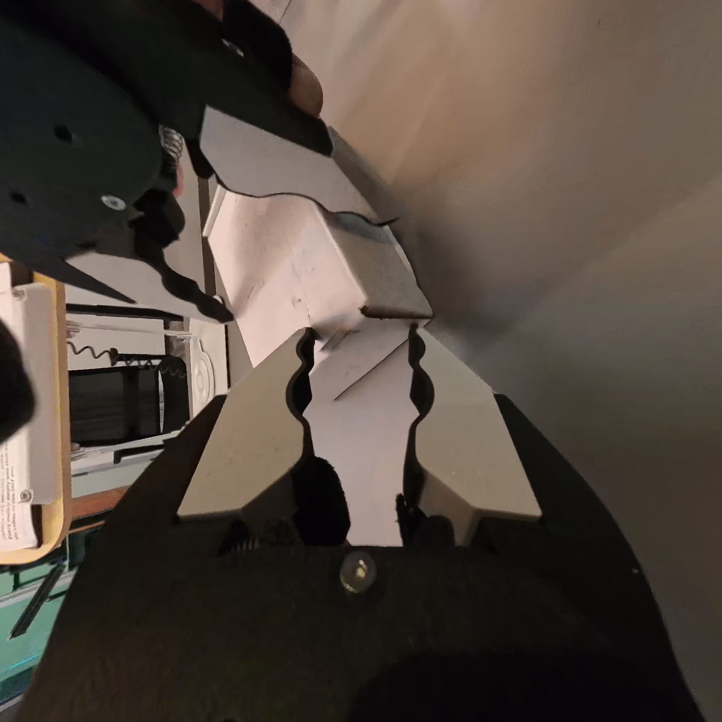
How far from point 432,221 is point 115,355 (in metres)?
1.977

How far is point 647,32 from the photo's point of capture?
0.096 metres

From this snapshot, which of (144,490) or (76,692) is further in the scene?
(144,490)

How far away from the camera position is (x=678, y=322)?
0.307ft

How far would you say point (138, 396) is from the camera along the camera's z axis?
185.6 cm

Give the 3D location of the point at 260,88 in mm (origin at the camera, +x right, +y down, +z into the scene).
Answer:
(-27, -74, 83)

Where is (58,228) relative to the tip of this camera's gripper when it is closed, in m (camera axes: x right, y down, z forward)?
(-0.103, -0.030, -0.049)

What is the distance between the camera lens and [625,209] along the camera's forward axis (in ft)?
0.335

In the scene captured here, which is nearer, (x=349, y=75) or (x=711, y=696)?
(x=711, y=696)

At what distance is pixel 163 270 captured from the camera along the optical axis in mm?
146

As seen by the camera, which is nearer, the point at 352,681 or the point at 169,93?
the point at 352,681

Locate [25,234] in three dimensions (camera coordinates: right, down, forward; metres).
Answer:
(-0.114, -0.043, 0.103)

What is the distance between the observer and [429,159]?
158mm

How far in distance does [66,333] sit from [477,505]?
1.373 feet

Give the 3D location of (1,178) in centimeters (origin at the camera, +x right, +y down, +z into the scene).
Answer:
(-10.1, -5.1, 8.5)

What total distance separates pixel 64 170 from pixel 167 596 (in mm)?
113

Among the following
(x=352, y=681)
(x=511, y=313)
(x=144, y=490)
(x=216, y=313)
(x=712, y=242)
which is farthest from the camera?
(x=216, y=313)

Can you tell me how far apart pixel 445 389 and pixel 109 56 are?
118 mm

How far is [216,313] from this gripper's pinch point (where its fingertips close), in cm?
10.1

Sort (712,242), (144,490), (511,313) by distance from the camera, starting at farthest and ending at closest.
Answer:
(511,313), (712,242), (144,490)

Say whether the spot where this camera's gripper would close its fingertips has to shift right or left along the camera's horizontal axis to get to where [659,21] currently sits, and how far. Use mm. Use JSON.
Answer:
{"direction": "right", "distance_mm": 93}

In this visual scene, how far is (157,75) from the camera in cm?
7.5

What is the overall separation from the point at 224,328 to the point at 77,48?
334 millimetres

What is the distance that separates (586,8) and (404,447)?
196mm

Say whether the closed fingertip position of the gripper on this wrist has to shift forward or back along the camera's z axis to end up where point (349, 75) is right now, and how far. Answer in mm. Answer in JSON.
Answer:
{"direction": "forward", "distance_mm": 48}

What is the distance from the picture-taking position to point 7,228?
99 millimetres

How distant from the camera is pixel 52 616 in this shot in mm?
3011
